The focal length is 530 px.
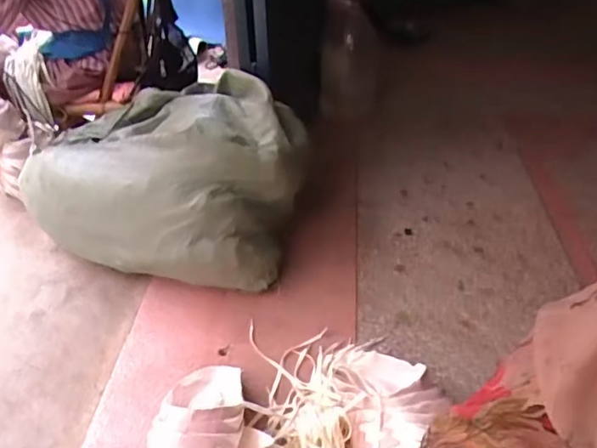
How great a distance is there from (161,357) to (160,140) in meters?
0.472

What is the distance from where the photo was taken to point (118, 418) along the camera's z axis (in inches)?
40.83

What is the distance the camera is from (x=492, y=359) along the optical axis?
1155mm

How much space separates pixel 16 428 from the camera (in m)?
1.052

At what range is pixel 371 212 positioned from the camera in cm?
151.5

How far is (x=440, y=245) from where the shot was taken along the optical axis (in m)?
1.437

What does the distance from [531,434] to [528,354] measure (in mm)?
77

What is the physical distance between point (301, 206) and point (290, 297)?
0.748ft

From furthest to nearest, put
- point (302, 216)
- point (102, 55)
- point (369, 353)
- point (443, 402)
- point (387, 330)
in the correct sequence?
point (102, 55) → point (302, 216) → point (387, 330) → point (369, 353) → point (443, 402)

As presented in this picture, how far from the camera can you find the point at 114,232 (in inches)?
48.19

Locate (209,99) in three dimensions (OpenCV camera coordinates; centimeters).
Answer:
(-21.5, -29.9, 128.5)

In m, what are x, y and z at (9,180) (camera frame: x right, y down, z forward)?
(-0.867, -0.130, 1.601)

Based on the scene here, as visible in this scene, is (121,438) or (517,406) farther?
(121,438)

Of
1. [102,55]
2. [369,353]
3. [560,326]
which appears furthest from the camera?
[102,55]

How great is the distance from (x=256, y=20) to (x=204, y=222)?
496 millimetres

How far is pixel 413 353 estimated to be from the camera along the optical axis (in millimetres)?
1148

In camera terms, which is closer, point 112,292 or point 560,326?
point 560,326

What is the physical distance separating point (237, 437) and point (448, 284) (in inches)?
27.39

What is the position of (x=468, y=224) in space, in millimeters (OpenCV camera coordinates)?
(485, 0, 1521)

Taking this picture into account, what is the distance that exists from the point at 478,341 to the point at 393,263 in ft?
0.999

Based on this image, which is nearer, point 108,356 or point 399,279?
point 108,356

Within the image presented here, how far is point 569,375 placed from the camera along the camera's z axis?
0.283 metres

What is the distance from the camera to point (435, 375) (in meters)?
1.111
